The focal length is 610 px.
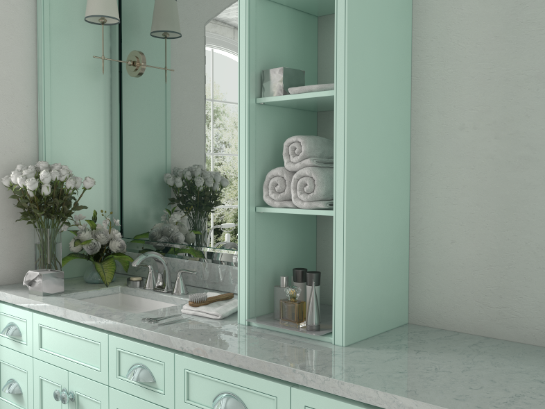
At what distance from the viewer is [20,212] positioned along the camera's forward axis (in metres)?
3.27

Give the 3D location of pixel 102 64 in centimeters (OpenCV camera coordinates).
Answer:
(-91, -74, 329)

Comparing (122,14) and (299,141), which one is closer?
(299,141)

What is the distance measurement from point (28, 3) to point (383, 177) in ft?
7.26

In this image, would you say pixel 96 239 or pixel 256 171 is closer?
pixel 256 171

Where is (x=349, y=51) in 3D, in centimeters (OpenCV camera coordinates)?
(25, -50, 202)

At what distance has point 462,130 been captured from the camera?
7.30ft

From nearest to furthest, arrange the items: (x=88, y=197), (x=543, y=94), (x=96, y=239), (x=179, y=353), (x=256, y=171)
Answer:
1. (x=543, y=94)
2. (x=179, y=353)
3. (x=256, y=171)
4. (x=96, y=239)
5. (x=88, y=197)

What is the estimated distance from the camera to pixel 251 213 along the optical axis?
7.70ft

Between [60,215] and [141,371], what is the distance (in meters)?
1.13

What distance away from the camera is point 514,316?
212 centimetres

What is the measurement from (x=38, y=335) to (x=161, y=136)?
1.19 meters

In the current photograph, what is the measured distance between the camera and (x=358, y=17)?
6.76ft

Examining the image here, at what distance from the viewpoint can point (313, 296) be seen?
2180 millimetres

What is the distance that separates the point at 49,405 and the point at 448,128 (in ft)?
6.92

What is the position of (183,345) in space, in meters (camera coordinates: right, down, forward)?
(-0.31, 0.49, 2.16)

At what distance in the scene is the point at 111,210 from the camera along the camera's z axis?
11.9ft

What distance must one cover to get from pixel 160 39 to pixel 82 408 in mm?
1895

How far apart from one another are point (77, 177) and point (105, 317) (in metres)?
1.03

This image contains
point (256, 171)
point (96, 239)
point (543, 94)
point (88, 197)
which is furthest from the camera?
point (88, 197)

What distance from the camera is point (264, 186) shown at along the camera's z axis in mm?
2323

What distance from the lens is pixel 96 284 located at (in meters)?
3.25

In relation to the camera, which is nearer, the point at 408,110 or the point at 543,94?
the point at 543,94
